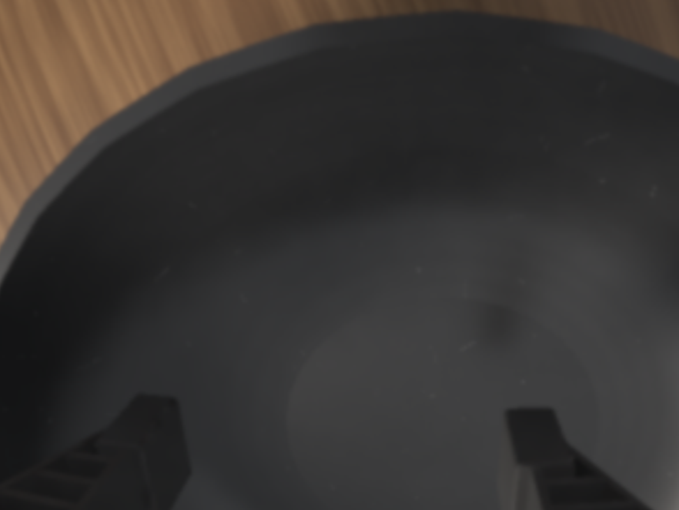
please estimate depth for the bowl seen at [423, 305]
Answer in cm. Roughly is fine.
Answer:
13 cm or so.
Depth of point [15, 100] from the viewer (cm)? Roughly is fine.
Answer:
Its depth is about 13 cm.
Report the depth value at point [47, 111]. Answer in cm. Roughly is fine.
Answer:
It's roughly 13 cm from the lens.
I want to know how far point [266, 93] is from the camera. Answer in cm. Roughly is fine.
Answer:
8 cm from the camera.
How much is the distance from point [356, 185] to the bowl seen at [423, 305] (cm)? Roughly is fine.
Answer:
I'd say 3 cm.
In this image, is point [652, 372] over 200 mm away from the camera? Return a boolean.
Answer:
false
